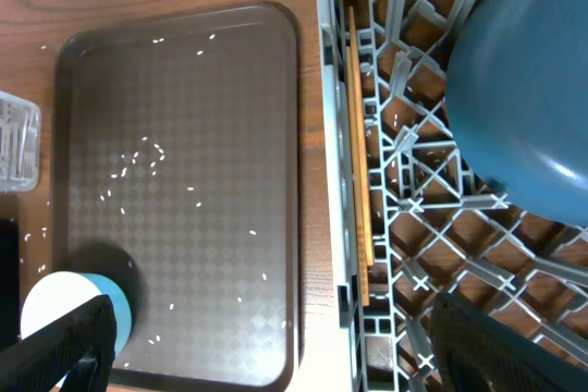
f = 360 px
> what depth is the thin wooden stick at (362, 172) at
Answer in m. Number only.
0.316
> I need the distance from the fingertips to the tray at (175, 119). Answer in m. Number only.
0.341
> So is the thin wooden stick at (362, 172) left of the fingers, or right of them?
right
